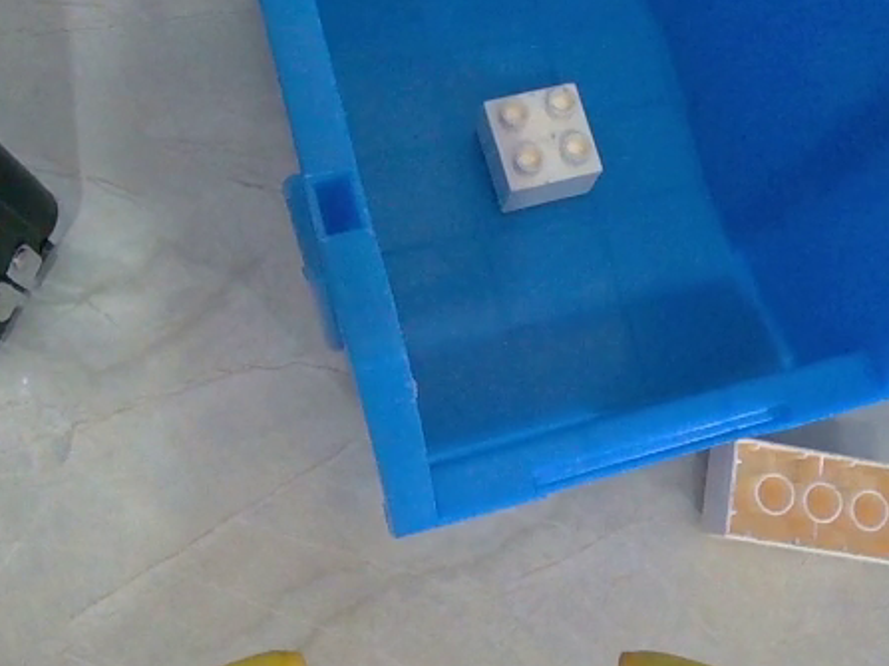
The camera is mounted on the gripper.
Estimate how far from the lens the white lego near 535,134 is.
Answer:
25.2 centimeters
Can I get the width of the white lego near 535,134?
Answer:
3.3 centimeters
